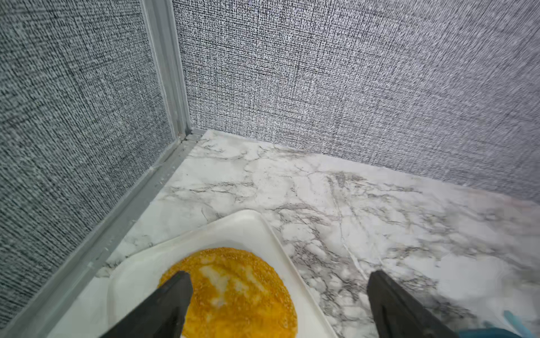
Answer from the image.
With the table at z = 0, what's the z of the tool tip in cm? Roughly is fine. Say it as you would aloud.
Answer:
nineteen centimetres
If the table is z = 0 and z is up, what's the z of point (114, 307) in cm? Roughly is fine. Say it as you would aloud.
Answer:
zero centimetres
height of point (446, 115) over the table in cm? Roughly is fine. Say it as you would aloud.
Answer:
fourteen centimetres
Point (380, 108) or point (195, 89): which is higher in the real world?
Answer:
point (380, 108)
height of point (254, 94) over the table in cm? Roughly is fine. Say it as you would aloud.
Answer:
ten centimetres
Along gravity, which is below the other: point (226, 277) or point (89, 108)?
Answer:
point (226, 277)
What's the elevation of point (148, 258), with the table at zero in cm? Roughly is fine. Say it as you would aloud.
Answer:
zero centimetres
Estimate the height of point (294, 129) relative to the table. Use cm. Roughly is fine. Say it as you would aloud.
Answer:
three centimetres
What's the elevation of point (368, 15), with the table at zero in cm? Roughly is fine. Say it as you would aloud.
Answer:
twenty-eight centimetres
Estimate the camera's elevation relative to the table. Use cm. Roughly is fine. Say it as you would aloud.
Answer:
twenty-nine centimetres
